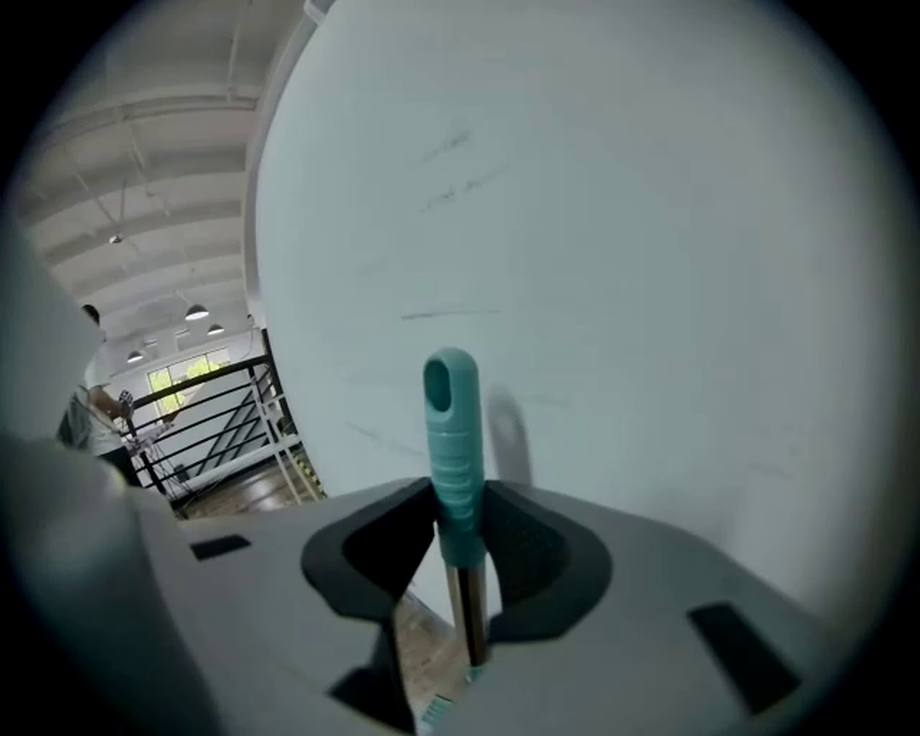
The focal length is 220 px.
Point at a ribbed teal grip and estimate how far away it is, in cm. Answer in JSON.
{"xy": [452, 377], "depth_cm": 9.0}
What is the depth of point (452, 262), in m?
0.105
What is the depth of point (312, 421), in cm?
52.2
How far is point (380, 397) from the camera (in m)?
0.193
